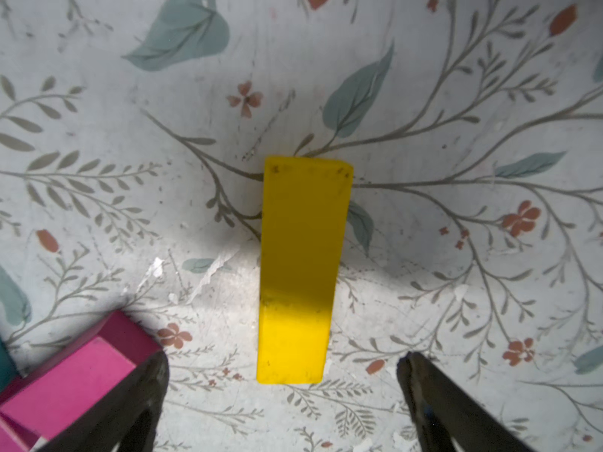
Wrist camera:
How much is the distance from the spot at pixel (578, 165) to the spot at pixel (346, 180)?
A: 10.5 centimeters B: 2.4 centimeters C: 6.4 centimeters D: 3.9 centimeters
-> A: 10.5 centimeters
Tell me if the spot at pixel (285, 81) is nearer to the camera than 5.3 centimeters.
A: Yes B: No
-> B: No
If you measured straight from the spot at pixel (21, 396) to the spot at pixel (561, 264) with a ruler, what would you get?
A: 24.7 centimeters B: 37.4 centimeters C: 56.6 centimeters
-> A: 24.7 centimeters
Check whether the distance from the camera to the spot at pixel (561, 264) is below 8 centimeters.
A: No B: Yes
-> A: No
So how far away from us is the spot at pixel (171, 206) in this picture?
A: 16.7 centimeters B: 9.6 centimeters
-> B: 9.6 centimeters
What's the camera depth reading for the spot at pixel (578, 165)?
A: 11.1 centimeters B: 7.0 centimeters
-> A: 11.1 centimeters
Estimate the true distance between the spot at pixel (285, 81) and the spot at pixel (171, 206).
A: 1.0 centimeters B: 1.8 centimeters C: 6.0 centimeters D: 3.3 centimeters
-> C: 6.0 centimeters
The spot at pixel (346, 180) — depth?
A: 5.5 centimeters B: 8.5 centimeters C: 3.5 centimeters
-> B: 8.5 centimeters
